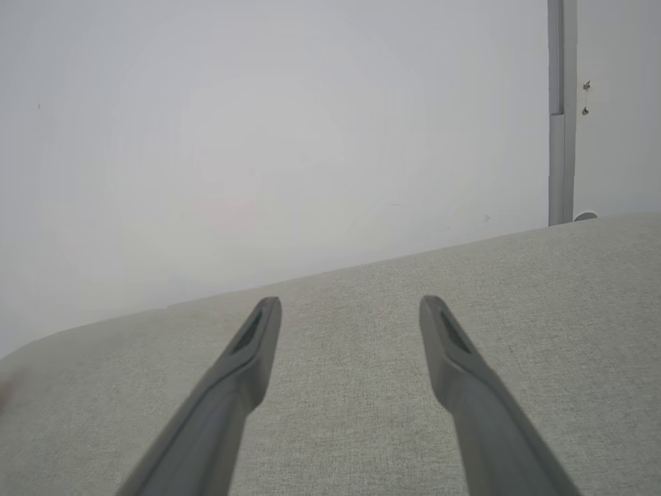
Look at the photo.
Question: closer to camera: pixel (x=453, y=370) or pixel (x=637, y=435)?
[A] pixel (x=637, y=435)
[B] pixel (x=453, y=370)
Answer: [B] pixel (x=453, y=370)

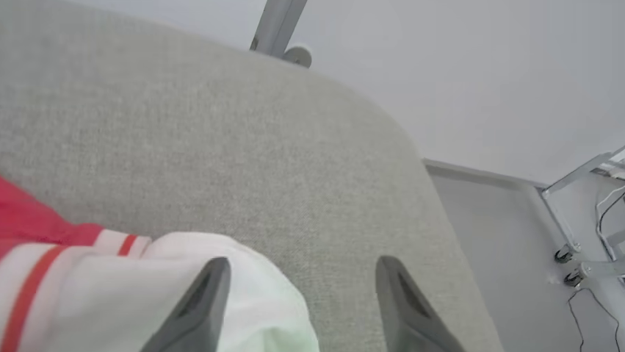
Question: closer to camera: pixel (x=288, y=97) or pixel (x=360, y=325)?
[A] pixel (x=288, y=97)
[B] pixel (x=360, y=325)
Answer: [B] pixel (x=360, y=325)

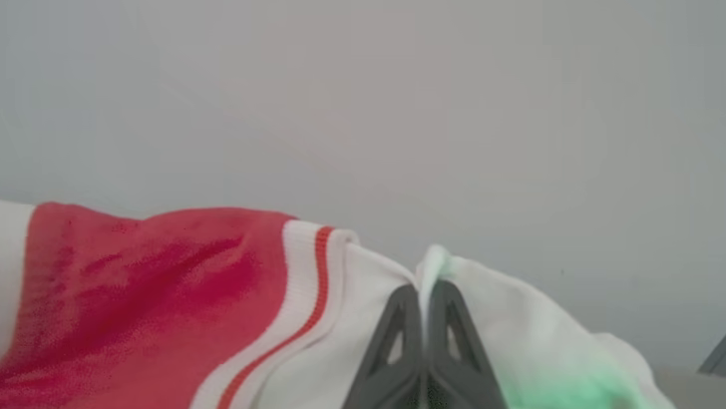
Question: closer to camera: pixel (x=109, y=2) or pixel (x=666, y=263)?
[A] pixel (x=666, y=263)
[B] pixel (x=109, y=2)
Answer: [B] pixel (x=109, y=2)

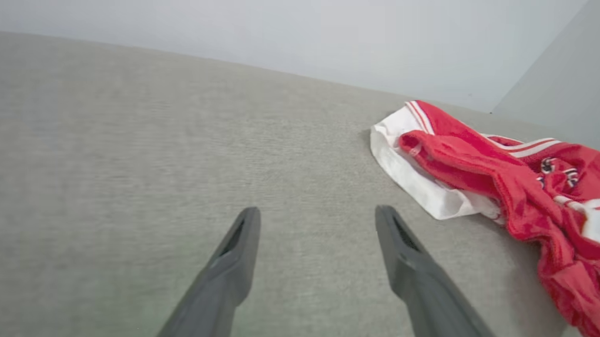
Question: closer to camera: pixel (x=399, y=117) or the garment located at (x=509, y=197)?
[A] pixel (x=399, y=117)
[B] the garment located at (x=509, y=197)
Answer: [B] the garment located at (x=509, y=197)

